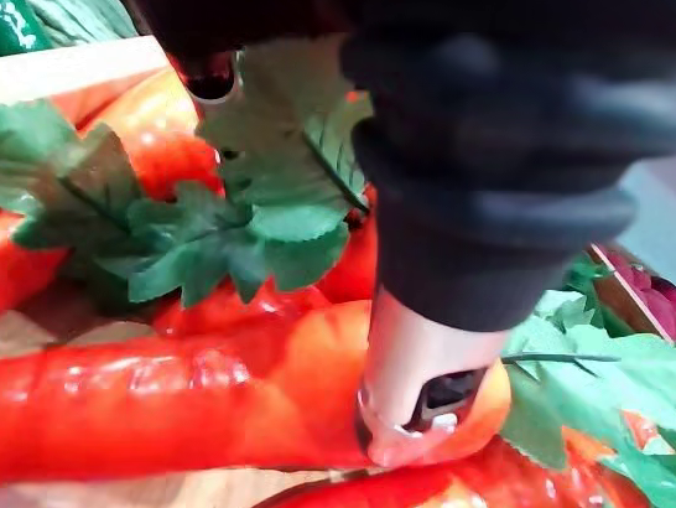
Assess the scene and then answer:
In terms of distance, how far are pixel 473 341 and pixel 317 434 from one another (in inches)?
1.89

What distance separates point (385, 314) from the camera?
2.75 inches

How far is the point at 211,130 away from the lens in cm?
8.9

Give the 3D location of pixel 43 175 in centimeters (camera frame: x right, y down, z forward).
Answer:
(-7.2, -1.9, 9.2)

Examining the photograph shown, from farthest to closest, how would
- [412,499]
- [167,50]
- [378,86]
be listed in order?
[412,499], [167,50], [378,86]

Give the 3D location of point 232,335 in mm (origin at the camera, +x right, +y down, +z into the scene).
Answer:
(-29, 22, 100)

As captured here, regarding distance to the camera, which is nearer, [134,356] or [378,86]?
[378,86]

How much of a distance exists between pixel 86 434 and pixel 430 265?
8.5 centimetres

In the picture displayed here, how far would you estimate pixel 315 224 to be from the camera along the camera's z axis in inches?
4.24

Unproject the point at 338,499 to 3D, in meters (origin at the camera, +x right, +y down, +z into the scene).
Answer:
(0.000, 0.068, 0.103)

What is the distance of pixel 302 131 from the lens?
0.09 m

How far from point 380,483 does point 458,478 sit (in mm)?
23

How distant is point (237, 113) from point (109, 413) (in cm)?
7.5

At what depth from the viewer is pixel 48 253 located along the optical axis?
3.97 inches

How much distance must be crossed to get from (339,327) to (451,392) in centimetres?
3.6

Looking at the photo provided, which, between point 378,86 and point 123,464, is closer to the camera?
point 378,86

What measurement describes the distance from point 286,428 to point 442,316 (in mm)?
52

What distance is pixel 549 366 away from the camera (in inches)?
4.21

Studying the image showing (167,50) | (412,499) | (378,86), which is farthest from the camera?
(412,499)

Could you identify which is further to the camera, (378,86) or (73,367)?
(73,367)

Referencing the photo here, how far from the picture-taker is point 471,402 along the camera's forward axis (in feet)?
0.24

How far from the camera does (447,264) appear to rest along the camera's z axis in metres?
0.06

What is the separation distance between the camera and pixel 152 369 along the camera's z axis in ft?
0.30
